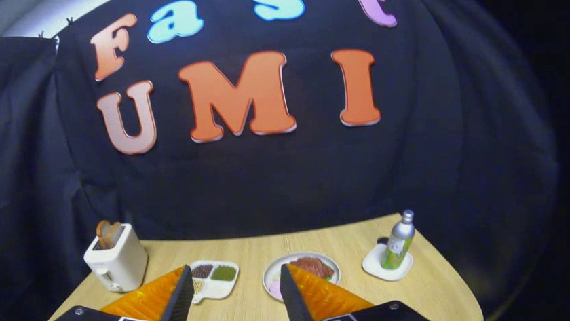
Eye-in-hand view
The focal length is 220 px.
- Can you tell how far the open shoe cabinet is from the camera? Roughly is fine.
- can't see any open shoe cabinet
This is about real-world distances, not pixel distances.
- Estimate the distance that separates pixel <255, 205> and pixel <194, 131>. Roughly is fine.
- 36 cm
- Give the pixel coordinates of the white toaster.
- <116, 258>
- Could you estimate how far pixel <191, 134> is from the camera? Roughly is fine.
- 70 cm
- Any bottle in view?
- yes
